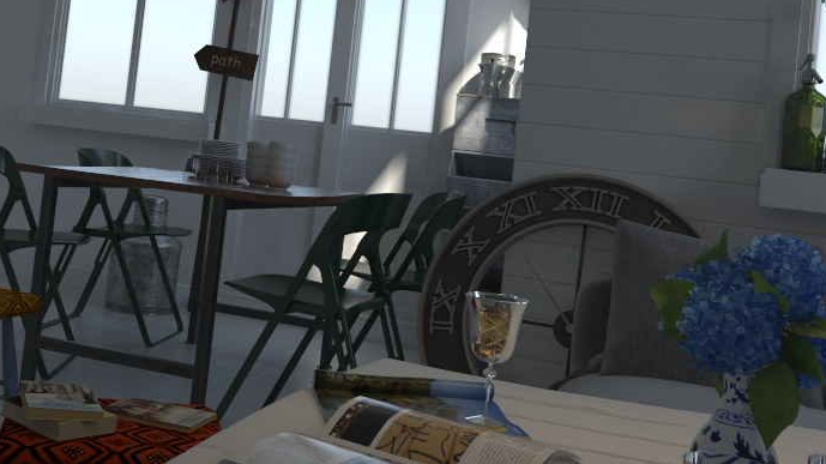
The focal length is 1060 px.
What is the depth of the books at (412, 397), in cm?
165.9
